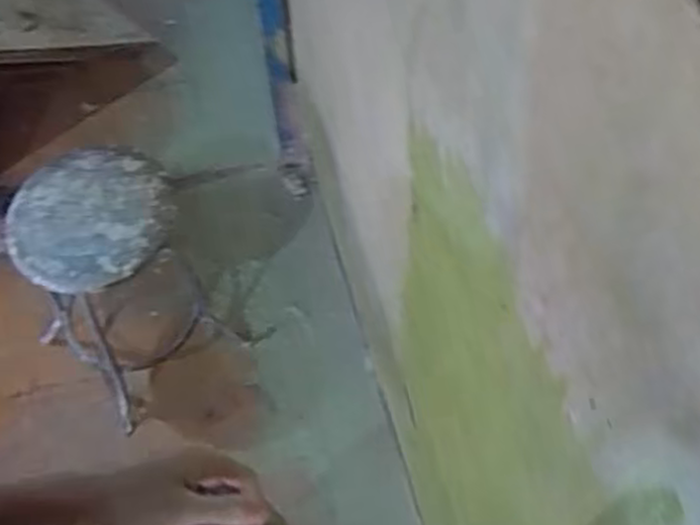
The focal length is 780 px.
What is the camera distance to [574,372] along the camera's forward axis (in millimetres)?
467

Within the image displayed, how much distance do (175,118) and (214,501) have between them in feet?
4.819

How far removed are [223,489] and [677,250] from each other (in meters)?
0.394

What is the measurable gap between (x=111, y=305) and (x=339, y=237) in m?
0.523

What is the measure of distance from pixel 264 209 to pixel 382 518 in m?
0.802

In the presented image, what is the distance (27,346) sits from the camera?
171.0 centimetres

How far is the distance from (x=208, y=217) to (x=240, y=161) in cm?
18.2

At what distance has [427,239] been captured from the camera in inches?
30.57

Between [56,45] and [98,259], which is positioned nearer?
[98,259]

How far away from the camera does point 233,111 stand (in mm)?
1839

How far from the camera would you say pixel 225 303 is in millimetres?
1642

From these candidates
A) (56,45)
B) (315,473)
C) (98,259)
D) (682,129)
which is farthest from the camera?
(56,45)

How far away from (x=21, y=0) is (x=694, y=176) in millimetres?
1892

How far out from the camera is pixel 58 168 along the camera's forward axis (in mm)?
1332

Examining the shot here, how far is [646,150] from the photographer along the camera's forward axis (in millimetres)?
322

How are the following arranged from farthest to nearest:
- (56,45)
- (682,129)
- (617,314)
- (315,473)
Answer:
(56,45) > (315,473) > (617,314) > (682,129)

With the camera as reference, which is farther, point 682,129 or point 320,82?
point 320,82

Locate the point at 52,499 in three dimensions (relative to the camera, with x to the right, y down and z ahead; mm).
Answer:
(-207, 165, 544)

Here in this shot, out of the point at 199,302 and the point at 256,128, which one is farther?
the point at 256,128

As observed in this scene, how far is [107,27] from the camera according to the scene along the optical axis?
190.9cm

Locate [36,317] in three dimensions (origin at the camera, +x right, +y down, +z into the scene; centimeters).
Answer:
(-69.8, 12.3, 174.2)

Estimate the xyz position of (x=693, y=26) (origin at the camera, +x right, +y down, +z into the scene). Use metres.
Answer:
(0.121, -0.083, 0.271)

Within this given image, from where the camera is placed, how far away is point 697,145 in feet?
0.918
